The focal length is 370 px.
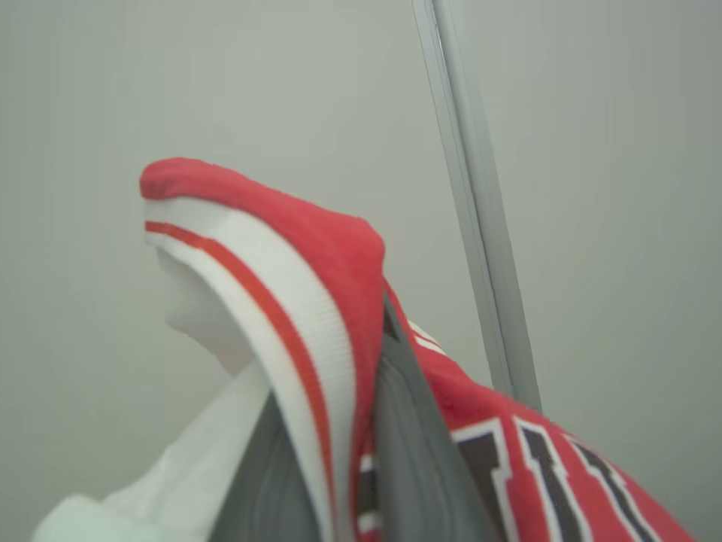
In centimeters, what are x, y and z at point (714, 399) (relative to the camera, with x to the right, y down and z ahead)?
(56.4, 20.5, 57.0)

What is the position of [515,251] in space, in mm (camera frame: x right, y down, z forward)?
(223, -28, 529)

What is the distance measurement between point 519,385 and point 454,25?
1.672 feet

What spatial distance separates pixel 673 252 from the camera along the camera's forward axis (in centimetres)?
55.6

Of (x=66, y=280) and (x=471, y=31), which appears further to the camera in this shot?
(x=471, y=31)

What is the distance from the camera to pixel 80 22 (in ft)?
1.461

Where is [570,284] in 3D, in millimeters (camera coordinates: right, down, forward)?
(307, 21, 537)

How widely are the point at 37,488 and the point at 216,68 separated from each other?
0.585 m

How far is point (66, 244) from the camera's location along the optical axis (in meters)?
0.449

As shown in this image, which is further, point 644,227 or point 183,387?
point 644,227

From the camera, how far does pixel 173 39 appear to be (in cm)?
46.2

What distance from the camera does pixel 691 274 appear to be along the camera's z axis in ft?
1.841

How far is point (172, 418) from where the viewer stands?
0.466 m

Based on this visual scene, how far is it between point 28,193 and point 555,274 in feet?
2.346

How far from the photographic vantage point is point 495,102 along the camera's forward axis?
0.510m

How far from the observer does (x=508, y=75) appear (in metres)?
0.512

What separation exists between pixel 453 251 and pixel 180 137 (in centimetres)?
39.5

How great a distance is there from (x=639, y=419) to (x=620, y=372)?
3.25 inches

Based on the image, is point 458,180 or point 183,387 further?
point 458,180

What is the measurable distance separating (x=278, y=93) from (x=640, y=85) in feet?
1.763

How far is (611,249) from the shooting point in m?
0.544
